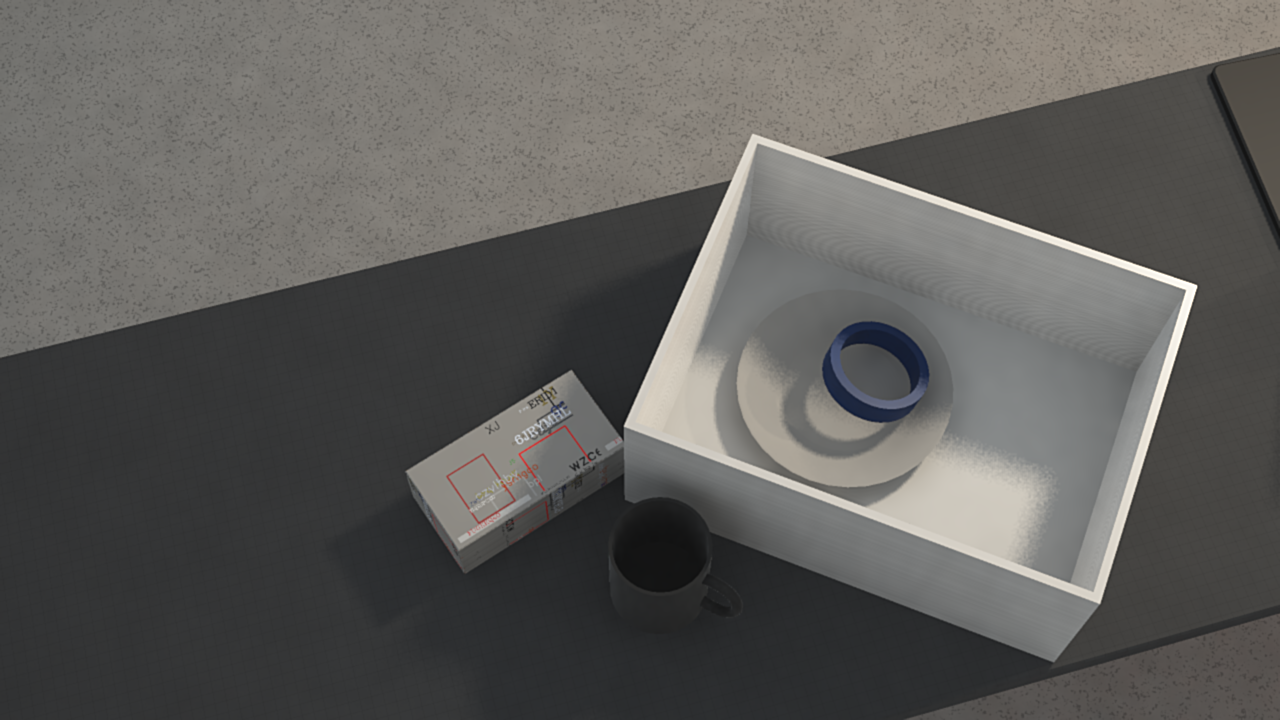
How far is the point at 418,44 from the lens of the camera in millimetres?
2631

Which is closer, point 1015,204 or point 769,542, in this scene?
point 769,542

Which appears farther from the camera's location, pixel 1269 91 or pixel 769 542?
pixel 1269 91

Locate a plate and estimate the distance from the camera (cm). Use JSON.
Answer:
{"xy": [809, 412], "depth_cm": 164.6}

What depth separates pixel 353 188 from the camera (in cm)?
252.9

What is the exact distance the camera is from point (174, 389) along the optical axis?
1662mm

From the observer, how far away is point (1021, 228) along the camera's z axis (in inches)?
60.67

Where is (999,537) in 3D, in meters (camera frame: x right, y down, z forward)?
(0.319, 0.158, 1.600)

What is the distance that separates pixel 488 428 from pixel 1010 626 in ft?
1.569

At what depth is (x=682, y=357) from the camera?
1599mm

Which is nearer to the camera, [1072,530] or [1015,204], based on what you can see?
[1072,530]

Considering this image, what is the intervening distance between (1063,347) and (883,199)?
245mm

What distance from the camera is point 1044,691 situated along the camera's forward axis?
87.81 inches

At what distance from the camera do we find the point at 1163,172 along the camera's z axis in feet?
5.780

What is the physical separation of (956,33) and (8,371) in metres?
1.512

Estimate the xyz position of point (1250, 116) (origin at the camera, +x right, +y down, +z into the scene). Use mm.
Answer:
(602, -240, 1775)

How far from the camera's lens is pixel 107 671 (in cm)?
155.0

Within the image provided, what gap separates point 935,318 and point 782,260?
15.4cm
